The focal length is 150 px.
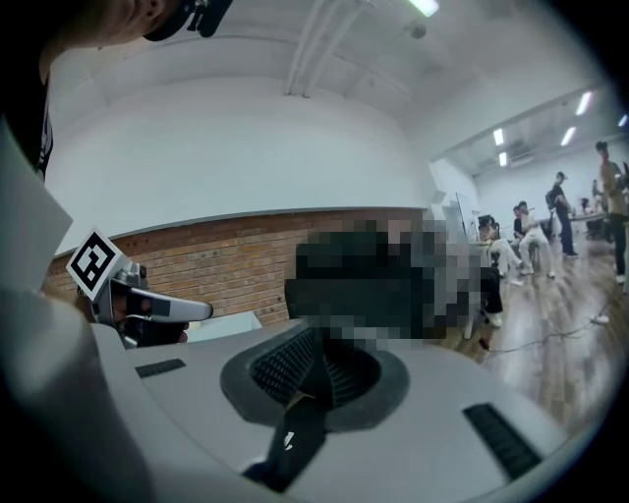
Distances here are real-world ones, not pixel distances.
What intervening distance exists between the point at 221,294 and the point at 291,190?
0.873 m

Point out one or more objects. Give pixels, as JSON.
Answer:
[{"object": "thin black strap", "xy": [301, 421]}]

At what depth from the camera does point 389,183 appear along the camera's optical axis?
143.7 cm

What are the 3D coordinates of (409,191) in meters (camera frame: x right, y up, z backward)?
(1.145, 0.712, -1.573)

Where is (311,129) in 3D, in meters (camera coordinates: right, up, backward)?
(-0.043, 1.093, -1.133)

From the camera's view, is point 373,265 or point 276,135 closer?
point 373,265

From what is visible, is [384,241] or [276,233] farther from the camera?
[276,233]

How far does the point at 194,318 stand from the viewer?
0.141 meters

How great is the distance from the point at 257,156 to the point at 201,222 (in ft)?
1.994

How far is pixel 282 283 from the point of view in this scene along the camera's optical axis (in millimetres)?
1054

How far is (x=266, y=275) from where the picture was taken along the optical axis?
40.08 inches

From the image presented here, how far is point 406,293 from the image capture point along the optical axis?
371 millimetres

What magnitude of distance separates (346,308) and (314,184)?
0.948 meters

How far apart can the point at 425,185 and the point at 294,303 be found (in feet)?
7.478

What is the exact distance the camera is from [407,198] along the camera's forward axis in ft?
5.030

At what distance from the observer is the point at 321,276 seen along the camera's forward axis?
1.685 feet

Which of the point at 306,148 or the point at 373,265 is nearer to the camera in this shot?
the point at 373,265

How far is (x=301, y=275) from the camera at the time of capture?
0.554 meters
